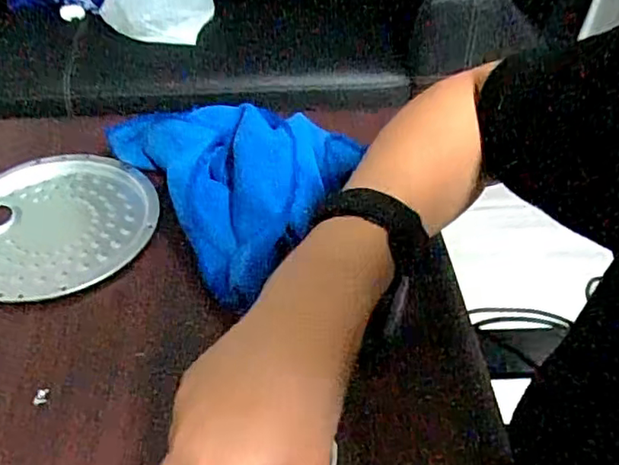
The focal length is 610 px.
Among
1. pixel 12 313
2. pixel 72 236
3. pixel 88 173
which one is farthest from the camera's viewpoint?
pixel 88 173

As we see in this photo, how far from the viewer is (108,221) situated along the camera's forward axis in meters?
0.532

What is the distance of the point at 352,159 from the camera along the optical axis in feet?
1.747

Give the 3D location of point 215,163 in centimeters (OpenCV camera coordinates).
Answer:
(-7.9, -5.8, 50.8)

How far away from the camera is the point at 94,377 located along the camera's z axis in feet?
1.327

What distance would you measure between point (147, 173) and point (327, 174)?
185 mm

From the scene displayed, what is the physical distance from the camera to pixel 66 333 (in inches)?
16.94

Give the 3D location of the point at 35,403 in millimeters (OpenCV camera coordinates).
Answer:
(-180, 112, 390)

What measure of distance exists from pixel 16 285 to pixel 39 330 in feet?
0.192

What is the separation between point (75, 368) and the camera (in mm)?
408

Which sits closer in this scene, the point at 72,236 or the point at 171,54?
the point at 72,236

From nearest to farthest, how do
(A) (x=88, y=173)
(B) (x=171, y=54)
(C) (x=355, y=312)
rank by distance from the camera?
(C) (x=355, y=312) → (A) (x=88, y=173) → (B) (x=171, y=54)

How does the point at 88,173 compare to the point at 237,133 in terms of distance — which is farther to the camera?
the point at 88,173

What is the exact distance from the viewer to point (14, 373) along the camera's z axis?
1.332 ft

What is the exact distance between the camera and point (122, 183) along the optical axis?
57.2 centimetres

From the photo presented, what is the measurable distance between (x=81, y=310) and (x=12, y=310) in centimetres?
5.4

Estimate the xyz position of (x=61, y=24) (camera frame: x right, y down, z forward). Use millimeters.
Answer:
(-728, -612, 1746)

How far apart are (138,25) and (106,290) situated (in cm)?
142.2

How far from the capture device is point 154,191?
1.836ft

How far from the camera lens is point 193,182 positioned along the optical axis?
0.498 metres

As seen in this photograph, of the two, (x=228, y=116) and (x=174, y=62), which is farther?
(x=174, y=62)

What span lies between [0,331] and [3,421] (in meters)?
0.077

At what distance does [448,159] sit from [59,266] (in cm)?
32.0
